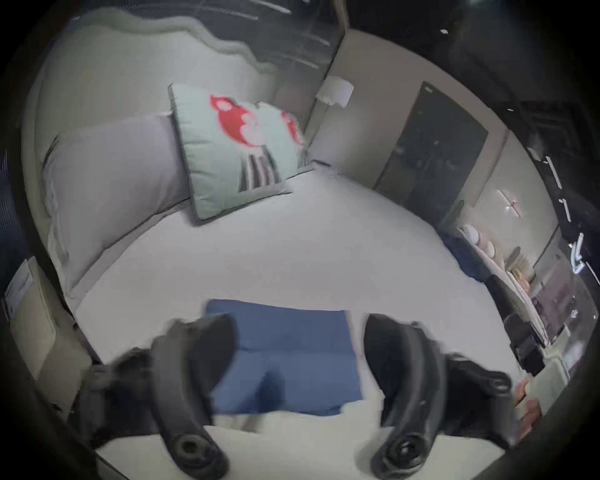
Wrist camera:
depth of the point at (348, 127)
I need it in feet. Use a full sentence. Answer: From the lens, the point at (348, 127) is about 8 ft away.
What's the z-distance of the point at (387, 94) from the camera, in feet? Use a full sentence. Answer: From the lens, the point at (387, 94) is about 6 ft away.
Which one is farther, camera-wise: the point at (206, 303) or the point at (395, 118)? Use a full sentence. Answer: From the camera's viewpoint, the farther of the point at (206, 303) and the point at (395, 118) is the point at (395, 118).
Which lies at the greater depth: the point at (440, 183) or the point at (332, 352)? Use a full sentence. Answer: Measured from the camera, the farther of the point at (440, 183) and the point at (332, 352) is the point at (440, 183).
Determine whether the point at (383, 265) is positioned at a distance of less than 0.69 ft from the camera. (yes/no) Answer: No.
